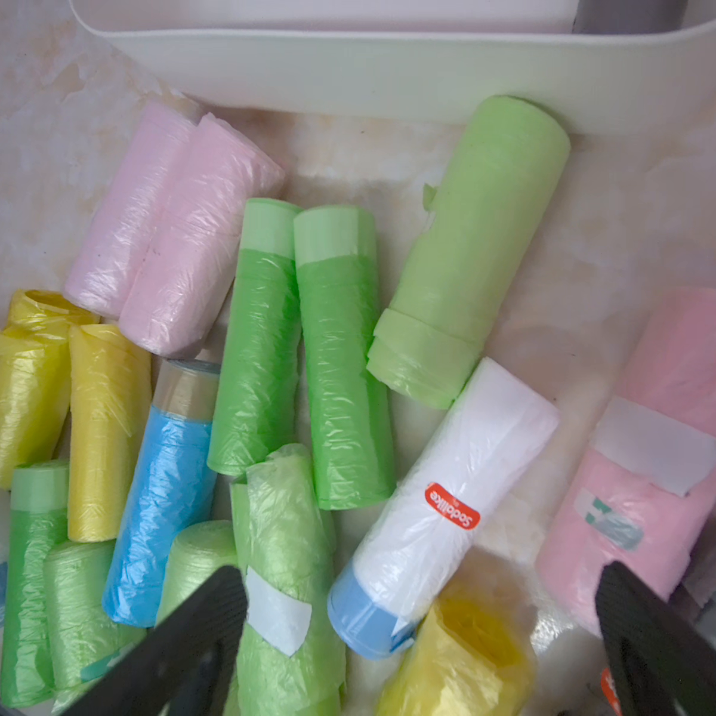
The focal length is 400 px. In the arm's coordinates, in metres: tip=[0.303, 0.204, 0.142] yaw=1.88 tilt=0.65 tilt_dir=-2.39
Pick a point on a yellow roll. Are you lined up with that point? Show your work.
Yellow roll: at (460, 657)
Going straight down, the gripper lands at: (478, 504)
Gap right in the image ≈ -0.009 m
Gap up in the image ≈ -0.061 m
Image right, in the arm's axes = (cos(yaw), sin(yaw)) = (cos(1.88), sin(1.88)) = (-0.304, 0.953)
Image up, in the arm's axes = (-sin(yaw), cos(yaw)) = (-0.953, -0.304)
Move = gap right × image right + gap up × image up = -0.009 × (-0.304, 0.953) + (-0.061) × (-0.953, -0.304) = (0.061, 0.010) m
Goal = tip + move = (0.303, 0.204) + (0.061, 0.010) = (0.364, 0.214) m
Length of the move = √(0.061² + 0.010²) = 0.062 m
Lined up (within 0.02 m)? 0.062 ≥ 0.02, so no
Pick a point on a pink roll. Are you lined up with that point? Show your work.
Pink roll: at (670, 434)
Going straight down, the gripper lands at: (478, 504)
Gap right in the image ≈ 0.075 m
Gap up in the image ≈ 0.031 m
Image right, in the arm's axes = (cos(yaw), sin(yaw)) = (cos(1.88), sin(1.88)) = (-0.304, 0.953)
Image up, in the arm's axes = (-sin(yaw), cos(yaw)) = (-0.953, -0.304)
Move = gap right × image right + gap up × image up = 0.075 × (-0.304, 0.953) + 0.031 × (-0.953, -0.304) = (-0.052, 0.062) m
Goal = tip + move = (0.303, 0.204) + (-0.052, 0.062) = (0.251, 0.266) m
Length of the move = √((-0.052)² + 0.062²) = 0.081 m
Lined up (within 0.02 m)? 0.081 ≥ 0.02, so no
